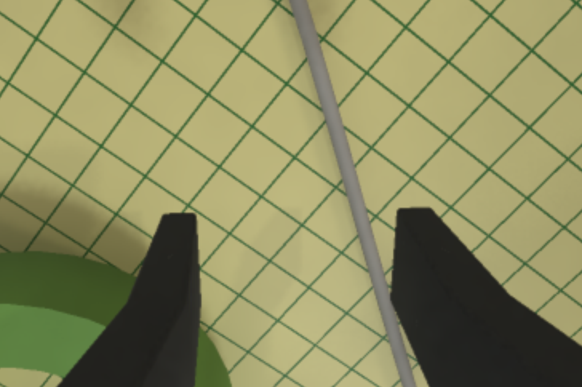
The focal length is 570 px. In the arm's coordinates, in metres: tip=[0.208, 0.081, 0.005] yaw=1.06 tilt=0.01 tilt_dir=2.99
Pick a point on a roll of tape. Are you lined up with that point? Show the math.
Roll of tape: at (2, 327)
Where the gripper would land: (276, 162)
Error right in the image ≈ -0.067 m
Error up in the image ≈ -0.030 m
Image right, in the arm's axes = (cos(yaw), sin(yaw)) = (cos(1.06), sin(1.06)) = (0.489, 0.872)
Image up, in the arm's axes = (-sin(yaw), cos(yaw)) = (-0.872, 0.489)
Move = error right · image right + error up · image up = -0.067 · (0.489, 0.872) + (-0.030) · (-0.872, 0.489) = (-0.007, -0.073) m
Goal = tip + move = (0.208, 0.081) + (-0.007, -0.073) = (0.201, 0.008) m
Length of the move = √((-0.007)² + (-0.073)²) = 0.073 m
Lined up (within 0.02 m)? 0.073 ≥ 0.02, so no
